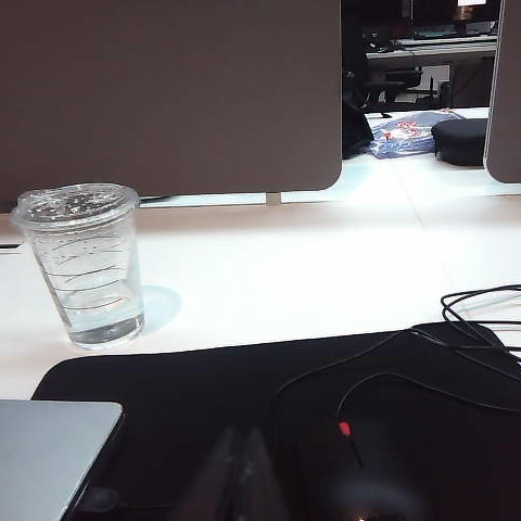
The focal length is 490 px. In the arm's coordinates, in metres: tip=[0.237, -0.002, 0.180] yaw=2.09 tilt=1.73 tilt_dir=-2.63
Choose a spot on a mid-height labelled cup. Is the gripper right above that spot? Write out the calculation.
Mid-height labelled cup: pixel (84, 266)
Going straight down, the gripper lands: below the image
Offset right in the image ≈ -0.160 m
Offset up in the image ≈ 0.272 m
Image right, in the arm's axes = (cos(yaw), sin(yaw)) = (cos(2.09), sin(2.09)) = (-0.496, 0.868)
Image up, in the arm's axes = (-sin(yaw), cos(yaw)) = (-0.868, -0.496)
Move = offset right × image right + offset up × image up = -0.160 × (-0.496, 0.868) + 0.272 × (-0.868, -0.496) = (-0.157, -0.274) m
New position = tip + move = (0.237, -0.002) + (-0.157, -0.274) = (0.080, -0.276) m
Distance to move = √((-0.157)² + (-0.274)²) = 0.316 m
Lined up (within 0.02 m)? 0.316 ≥ 0.02, so no
